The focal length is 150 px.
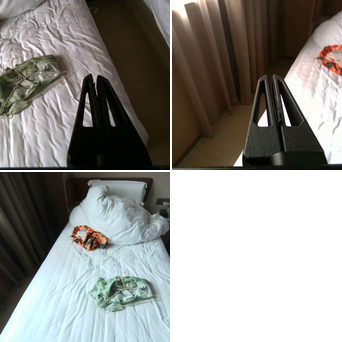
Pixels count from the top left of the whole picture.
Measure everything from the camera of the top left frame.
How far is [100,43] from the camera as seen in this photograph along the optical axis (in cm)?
86.2

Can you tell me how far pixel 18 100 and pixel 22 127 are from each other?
130mm

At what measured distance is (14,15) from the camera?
103.1cm

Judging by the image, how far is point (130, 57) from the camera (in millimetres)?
1529

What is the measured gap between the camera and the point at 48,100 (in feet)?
2.448

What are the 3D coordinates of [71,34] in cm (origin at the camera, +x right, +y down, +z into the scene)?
(-7.9, -29.9, 90.7)

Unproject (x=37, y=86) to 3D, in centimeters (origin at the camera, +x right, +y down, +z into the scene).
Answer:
(-23.8, 1.0, 75.5)

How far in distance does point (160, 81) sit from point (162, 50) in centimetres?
33.0

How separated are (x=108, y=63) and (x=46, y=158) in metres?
0.532

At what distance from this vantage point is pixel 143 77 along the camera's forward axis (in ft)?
4.654

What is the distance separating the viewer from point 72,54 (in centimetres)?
84.4

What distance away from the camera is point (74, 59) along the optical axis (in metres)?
0.825

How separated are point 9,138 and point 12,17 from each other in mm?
803

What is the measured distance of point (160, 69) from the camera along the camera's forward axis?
1426 mm

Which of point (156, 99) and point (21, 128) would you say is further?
point (156, 99)

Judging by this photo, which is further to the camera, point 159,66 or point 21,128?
point 159,66

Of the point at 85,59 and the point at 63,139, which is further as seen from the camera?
the point at 85,59
